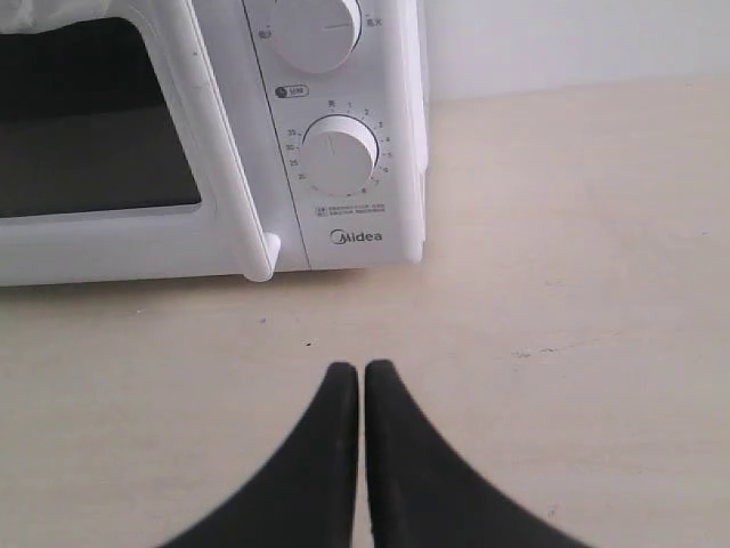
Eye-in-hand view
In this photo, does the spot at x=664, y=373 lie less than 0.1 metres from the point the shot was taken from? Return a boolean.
False
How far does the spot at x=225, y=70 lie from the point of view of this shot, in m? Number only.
0.317
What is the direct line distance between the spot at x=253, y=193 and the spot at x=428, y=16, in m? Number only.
0.350
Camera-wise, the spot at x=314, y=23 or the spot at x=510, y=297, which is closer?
spot at x=314, y=23
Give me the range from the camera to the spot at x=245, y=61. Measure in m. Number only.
0.311
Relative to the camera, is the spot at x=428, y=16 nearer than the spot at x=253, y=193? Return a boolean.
False
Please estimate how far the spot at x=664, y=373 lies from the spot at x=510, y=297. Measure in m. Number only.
0.102
